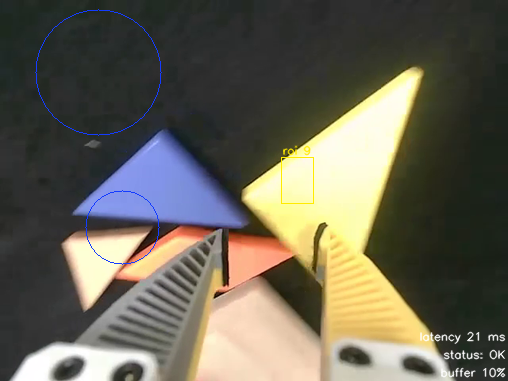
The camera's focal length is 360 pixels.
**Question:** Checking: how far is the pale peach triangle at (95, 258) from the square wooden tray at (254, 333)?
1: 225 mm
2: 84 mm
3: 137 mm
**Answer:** 2

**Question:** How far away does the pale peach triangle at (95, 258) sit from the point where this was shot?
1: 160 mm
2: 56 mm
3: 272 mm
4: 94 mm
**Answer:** 1

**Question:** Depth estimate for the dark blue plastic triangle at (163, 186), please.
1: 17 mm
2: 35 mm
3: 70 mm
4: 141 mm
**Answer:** 4

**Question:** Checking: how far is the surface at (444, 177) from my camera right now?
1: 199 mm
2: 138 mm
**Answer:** 2

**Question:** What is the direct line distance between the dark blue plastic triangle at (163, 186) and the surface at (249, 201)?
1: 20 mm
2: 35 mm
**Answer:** 2

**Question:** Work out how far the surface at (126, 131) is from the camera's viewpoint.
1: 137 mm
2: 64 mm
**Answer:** 1

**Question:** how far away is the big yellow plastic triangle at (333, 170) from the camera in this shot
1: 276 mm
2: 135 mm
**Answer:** 2

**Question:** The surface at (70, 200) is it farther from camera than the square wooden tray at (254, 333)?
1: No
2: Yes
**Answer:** 1

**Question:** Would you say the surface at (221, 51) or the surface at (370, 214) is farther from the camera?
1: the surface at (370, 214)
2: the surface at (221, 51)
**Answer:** 1

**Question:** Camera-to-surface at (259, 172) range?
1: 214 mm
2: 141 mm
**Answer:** 2

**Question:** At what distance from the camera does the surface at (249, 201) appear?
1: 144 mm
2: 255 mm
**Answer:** 1

